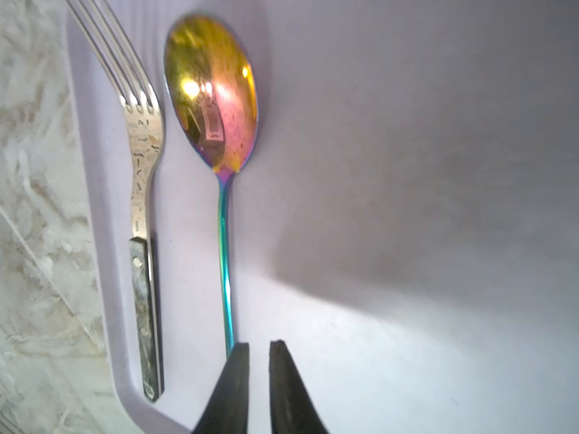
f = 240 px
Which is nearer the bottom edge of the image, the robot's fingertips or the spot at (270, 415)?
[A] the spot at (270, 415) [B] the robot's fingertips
A
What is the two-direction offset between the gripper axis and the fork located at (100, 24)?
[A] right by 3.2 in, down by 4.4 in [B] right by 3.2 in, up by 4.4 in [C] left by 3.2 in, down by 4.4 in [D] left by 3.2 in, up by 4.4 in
D
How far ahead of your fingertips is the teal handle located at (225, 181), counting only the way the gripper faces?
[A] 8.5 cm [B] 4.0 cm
B
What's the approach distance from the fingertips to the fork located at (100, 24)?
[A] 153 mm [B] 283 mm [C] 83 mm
C
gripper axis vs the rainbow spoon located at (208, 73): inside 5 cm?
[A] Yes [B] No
B
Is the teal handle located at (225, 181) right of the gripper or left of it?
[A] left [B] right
A
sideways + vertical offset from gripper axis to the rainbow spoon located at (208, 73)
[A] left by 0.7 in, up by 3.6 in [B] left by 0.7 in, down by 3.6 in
A
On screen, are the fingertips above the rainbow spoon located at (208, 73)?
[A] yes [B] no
B
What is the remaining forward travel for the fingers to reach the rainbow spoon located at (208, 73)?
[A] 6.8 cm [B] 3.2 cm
B
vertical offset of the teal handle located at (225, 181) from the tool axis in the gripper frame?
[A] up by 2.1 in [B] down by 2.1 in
A
